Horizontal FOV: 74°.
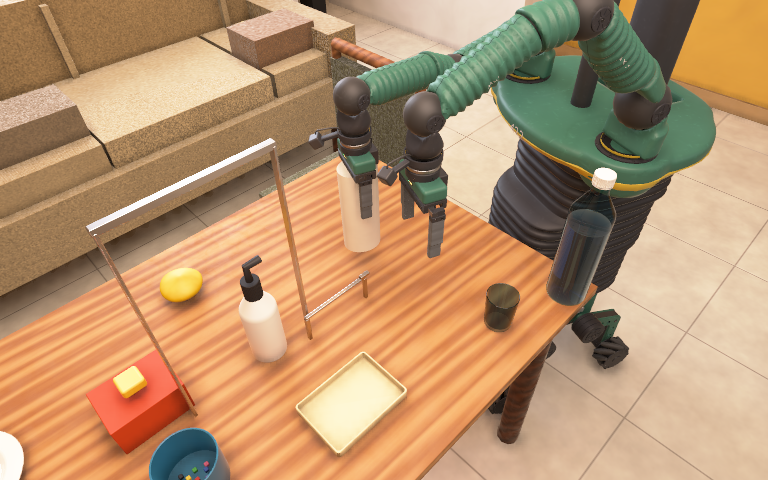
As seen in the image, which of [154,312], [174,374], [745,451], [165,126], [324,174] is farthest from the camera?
[165,126]

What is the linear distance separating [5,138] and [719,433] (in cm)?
264.7

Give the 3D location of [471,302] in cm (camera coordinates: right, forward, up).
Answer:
(20.1, 117.6, -14.4)

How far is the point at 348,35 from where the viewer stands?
2.50 metres

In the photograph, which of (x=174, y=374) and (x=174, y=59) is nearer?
(x=174, y=374)

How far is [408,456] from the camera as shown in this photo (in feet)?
3.02

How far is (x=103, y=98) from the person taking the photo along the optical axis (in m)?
2.21

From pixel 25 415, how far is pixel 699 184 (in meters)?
2.94

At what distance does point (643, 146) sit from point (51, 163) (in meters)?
1.93

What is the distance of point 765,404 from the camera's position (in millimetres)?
1769

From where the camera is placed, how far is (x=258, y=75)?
2.34 m

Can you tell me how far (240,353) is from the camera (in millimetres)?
1088

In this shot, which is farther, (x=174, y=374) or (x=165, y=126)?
(x=165, y=126)

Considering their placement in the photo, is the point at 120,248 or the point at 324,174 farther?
the point at 120,248

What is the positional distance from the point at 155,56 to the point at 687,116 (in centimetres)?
233.8

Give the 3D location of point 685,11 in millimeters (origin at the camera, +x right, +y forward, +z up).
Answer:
(661, 1121, 501)

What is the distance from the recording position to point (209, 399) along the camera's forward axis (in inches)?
39.82

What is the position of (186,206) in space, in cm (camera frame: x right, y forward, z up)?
(-101.0, 261.4, 17.1)

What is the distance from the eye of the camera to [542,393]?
71.51 inches

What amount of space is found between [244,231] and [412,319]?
0.53 meters

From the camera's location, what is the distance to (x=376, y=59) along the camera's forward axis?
1712 mm

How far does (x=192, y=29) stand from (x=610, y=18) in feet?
7.88

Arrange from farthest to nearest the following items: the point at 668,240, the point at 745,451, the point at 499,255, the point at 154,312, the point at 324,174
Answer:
the point at 668,240
the point at 745,451
the point at 324,174
the point at 499,255
the point at 154,312
